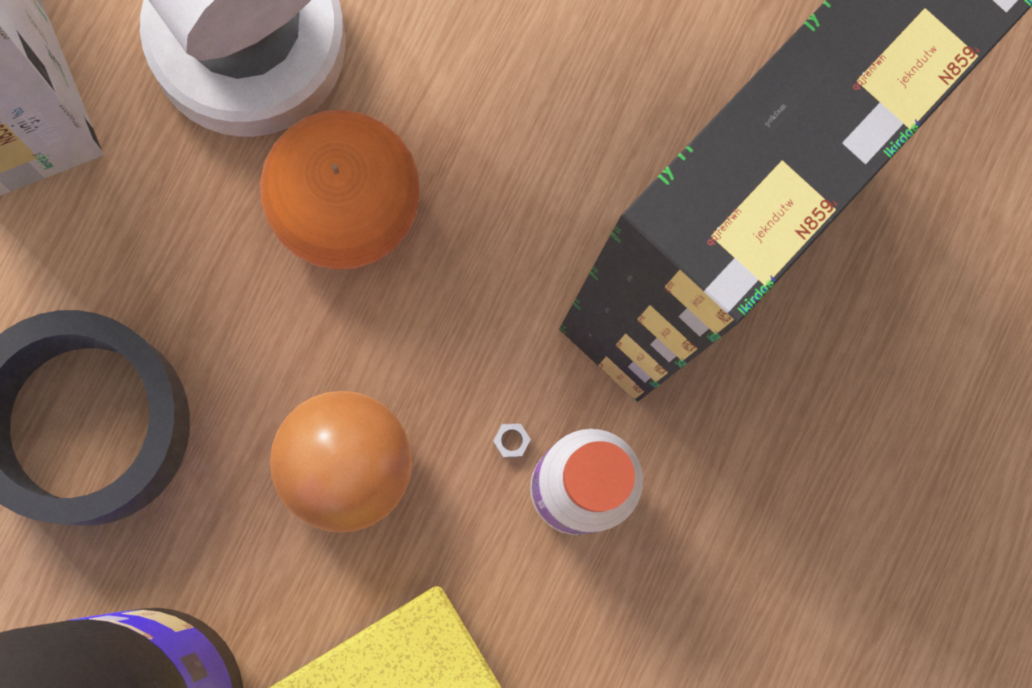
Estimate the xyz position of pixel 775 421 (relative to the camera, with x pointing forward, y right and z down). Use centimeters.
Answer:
(78.8, 13.1, 3.9)

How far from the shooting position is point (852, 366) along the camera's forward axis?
2.605ft

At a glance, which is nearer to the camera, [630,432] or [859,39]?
[859,39]

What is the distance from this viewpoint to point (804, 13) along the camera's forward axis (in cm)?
81.9

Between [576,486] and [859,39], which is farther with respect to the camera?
[576,486]

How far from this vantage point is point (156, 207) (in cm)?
78.6

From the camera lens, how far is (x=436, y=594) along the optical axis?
728 millimetres

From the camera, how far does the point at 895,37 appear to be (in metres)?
0.542

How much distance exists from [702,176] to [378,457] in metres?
0.247

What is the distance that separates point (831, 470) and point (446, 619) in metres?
0.210

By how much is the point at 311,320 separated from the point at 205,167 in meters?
0.095

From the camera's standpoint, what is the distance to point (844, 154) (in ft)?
1.757

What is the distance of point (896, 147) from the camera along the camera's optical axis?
21.13 inches

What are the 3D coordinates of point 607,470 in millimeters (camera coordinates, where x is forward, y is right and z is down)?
(668, 39, 54)

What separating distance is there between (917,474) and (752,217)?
30.5cm

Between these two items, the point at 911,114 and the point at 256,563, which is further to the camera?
the point at 256,563

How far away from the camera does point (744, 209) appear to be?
0.531 meters
